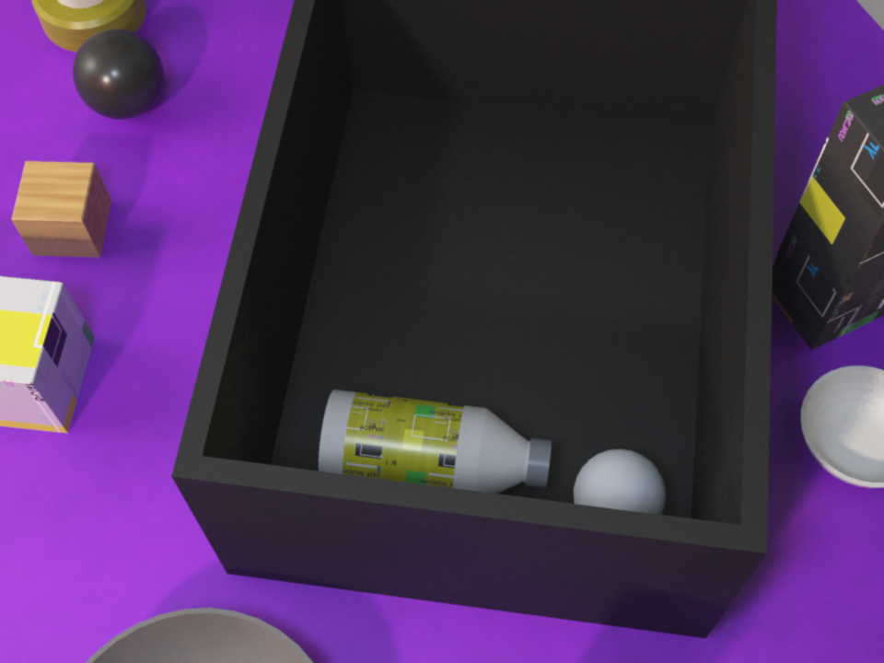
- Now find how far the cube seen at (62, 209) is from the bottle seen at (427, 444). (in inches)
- ~12.3 inches
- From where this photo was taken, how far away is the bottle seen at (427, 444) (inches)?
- ~29.5 inches
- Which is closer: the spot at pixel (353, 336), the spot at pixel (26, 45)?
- the spot at pixel (353, 336)
